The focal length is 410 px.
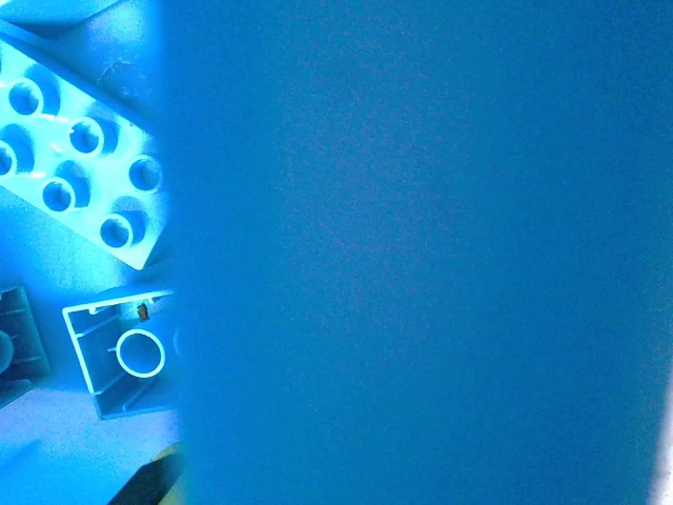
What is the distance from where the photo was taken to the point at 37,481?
15.2 cm

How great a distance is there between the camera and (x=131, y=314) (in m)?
0.134

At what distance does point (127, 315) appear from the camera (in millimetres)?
134

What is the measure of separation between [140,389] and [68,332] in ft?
0.103

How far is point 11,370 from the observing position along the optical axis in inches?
5.62

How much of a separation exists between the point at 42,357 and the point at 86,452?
39mm

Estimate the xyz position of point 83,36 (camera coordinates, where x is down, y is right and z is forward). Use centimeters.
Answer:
(-6.4, -7.4, 11.8)

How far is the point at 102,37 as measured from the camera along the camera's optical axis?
11.7cm

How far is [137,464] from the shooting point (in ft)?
0.484

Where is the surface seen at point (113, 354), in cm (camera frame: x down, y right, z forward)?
(3.2, -7.3, 13.3)

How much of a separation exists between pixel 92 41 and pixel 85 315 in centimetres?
8.1

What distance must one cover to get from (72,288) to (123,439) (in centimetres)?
5.7

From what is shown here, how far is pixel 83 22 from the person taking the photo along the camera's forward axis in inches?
4.58

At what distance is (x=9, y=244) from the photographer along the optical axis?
5.24 inches

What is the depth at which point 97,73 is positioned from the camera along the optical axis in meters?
0.120

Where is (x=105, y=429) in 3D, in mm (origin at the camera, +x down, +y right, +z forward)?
(62, -83, 146)
